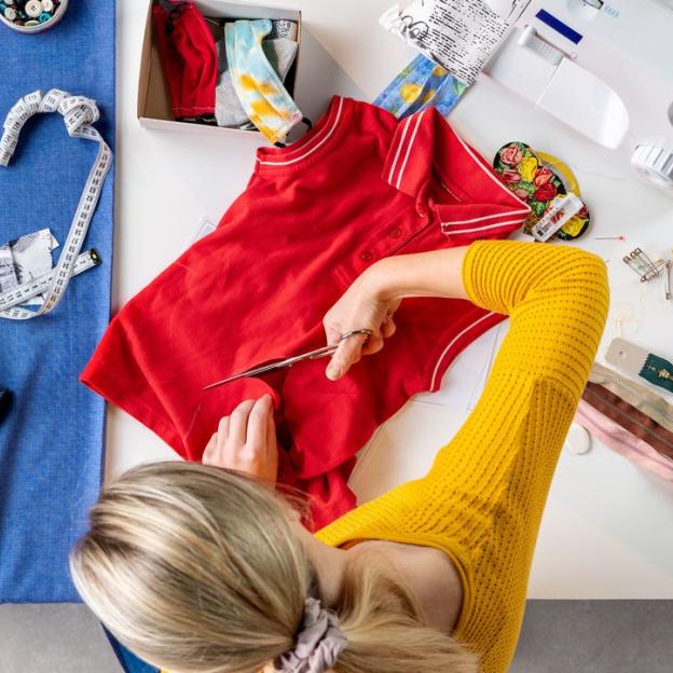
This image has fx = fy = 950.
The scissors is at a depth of 44.9in.
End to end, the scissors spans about 8.4in.
